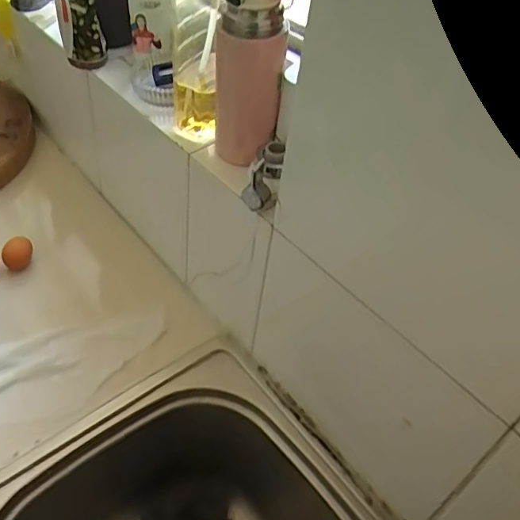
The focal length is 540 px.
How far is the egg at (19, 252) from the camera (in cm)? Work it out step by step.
Edges: (17, 236), (17, 272)
Actual size ≈ 5.2 cm
Apparent size = 272 − 236 = 36 px
Depth = focal length × actual size ÷ apparent size = 540 × 5.2 ÷ 36 = 78.0 cm
